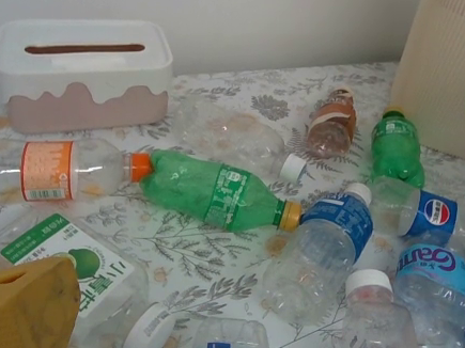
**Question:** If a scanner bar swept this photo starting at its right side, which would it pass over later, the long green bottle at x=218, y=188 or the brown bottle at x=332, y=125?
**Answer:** The long green bottle

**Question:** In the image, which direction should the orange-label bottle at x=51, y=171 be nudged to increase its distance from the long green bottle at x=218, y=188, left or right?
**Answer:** Left

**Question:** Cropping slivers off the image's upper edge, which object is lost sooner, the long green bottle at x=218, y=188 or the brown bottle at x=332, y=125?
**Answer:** The brown bottle

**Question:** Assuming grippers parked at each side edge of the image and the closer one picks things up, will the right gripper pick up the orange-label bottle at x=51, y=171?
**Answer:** No

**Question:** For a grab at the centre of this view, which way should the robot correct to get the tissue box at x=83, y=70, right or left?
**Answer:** Left

